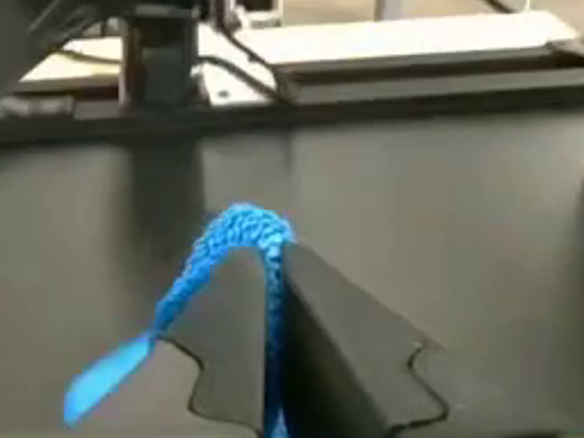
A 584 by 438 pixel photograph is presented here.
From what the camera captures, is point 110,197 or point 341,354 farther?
point 110,197

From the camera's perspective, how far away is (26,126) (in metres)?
0.488

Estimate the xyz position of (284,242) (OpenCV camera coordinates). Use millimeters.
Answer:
(-2, 3, 107)

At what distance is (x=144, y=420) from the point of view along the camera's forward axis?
0.195 ft

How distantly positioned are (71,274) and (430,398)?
1.126ft

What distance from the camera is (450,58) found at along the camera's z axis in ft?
1.940

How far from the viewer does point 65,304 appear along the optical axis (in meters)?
0.366

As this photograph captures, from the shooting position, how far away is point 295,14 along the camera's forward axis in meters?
2.706

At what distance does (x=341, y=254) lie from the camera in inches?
16.19

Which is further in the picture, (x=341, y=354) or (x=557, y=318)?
(x=557, y=318)

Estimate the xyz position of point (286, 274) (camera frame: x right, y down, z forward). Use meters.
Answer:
(-0.001, 0.007, 0.094)

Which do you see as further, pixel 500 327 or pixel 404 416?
pixel 500 327

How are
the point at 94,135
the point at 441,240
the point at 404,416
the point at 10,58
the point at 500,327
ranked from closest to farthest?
1. the point at 404,416
2. the point at 10,58
3. the point at 500,327
4. the point at 441,240
5. the point at 94,135

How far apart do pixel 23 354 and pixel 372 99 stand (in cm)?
30.5

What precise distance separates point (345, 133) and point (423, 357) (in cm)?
45.0

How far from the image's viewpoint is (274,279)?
95mm

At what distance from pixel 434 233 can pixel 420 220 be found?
13 millimetres

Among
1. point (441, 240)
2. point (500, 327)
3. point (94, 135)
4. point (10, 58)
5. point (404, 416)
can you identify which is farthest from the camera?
point (94, 135)

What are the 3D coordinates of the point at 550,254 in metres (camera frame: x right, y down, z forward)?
(0.137, 0.018, 0.421)

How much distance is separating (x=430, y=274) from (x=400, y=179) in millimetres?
91

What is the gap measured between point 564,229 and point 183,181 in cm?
22.3

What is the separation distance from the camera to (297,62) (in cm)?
56.9

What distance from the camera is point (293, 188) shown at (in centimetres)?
46.0
